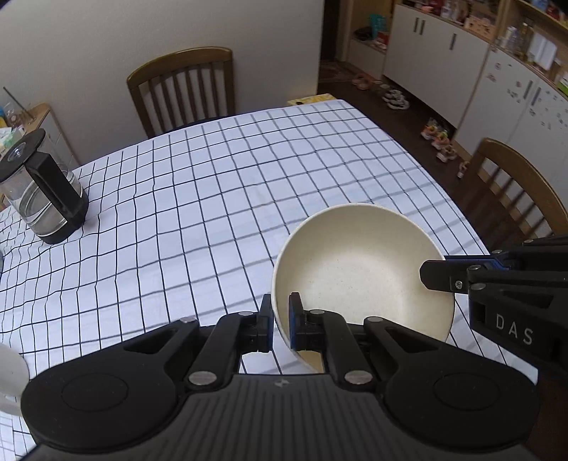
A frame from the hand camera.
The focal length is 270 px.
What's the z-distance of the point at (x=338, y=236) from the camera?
Approximately 170mm.

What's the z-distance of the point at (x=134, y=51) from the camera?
Approximately 754mm.

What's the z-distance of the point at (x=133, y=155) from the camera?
Approximately 496mm.

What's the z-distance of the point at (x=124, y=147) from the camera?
Approximately 1093mm.

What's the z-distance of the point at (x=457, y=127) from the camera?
Approximately 1633mm.

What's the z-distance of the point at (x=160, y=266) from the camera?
Approximately 354mm.

